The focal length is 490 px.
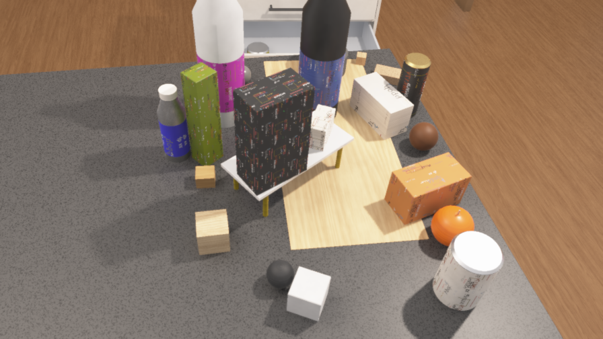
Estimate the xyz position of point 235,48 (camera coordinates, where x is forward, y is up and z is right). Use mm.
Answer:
(881, 217, -119)

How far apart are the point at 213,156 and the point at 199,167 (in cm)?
4.5

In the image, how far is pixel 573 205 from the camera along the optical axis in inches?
79.57

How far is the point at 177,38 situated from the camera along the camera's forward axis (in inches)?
106.34

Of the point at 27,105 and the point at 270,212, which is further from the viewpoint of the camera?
the point at 27,105

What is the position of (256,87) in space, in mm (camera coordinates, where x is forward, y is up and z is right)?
(698, 117, -64)

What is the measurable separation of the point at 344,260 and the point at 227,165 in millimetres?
249

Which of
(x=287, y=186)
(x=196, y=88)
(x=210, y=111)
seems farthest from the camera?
(x=287, y=186)

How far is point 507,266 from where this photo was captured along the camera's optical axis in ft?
2.651

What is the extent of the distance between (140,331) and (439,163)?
551 millimetres

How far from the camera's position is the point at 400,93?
3.340 ft

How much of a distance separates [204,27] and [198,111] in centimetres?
14.7

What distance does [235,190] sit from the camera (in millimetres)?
887

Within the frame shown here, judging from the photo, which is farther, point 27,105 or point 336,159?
point 27,105

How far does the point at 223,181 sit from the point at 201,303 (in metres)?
0.246

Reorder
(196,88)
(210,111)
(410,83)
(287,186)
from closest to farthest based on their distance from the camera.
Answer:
(196,88)
(210,111)
(287,186)
(410,83)

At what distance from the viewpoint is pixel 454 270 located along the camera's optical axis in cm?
69.3

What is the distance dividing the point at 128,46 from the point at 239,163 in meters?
2.105

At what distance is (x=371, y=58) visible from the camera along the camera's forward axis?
3.960 feet

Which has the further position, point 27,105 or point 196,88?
point 27,105

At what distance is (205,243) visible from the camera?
0.768 meters

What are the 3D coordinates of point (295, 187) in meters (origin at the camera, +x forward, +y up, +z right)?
(0.899, -0.033, -0.012)

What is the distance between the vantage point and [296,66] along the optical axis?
3.812ft
